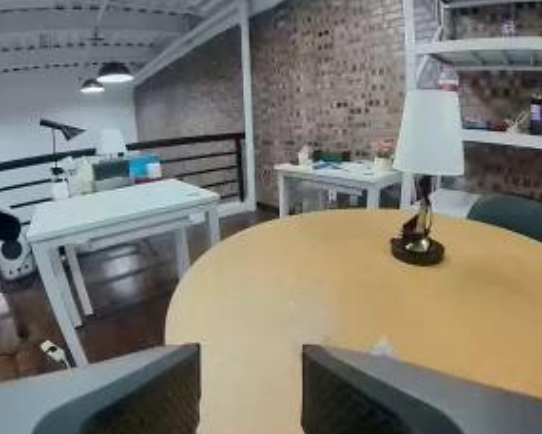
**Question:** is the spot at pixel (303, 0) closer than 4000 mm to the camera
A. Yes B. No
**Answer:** A

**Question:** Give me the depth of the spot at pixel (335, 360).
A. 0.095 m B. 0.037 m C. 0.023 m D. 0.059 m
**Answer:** A

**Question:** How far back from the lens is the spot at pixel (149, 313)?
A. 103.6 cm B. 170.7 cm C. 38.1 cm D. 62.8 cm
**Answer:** B

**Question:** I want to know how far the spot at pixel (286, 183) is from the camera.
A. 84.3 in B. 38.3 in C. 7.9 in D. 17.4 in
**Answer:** A

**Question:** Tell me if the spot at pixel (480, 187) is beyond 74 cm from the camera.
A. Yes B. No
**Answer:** A

